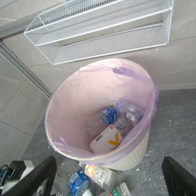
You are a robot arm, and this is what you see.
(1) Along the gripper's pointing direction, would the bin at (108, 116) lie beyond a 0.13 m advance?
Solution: yep
